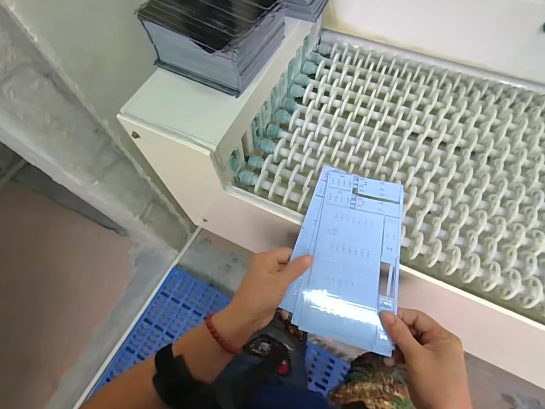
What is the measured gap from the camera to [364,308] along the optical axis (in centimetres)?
35.2

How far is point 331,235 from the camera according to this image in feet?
1.271

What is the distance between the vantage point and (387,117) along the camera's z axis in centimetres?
50.1

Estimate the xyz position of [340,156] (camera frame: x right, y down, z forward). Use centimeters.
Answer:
(11.3, -8.0, 46.7)

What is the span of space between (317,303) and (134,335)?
1133 mm

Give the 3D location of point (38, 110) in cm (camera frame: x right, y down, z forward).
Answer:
(-42.9, -17.3, 49.8)

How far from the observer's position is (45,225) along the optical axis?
161.5cm

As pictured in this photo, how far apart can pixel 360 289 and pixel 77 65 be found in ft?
2.069

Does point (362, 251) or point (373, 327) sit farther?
point (362, 251)

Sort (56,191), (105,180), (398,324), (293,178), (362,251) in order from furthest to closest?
(56,191)
(105,180)
(293,178)
(362,251)
(398,324)

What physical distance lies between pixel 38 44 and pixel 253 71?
0.382 metres

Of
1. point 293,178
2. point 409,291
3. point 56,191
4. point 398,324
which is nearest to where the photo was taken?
point 398,324

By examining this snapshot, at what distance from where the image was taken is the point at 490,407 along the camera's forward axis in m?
1.083

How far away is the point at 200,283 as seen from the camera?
49.35 inches

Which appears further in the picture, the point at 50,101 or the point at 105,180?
the point at 105,180

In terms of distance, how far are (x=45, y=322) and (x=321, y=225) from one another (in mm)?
1834

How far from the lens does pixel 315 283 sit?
1.193 ft

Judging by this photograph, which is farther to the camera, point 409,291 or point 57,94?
point 409,291

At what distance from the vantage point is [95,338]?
1211 mm

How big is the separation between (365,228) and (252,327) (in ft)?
0.640

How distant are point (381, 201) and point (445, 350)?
186mm

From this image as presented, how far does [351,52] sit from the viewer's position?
1.872ft

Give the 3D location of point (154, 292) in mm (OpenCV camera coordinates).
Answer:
(-531, 392, 1282)
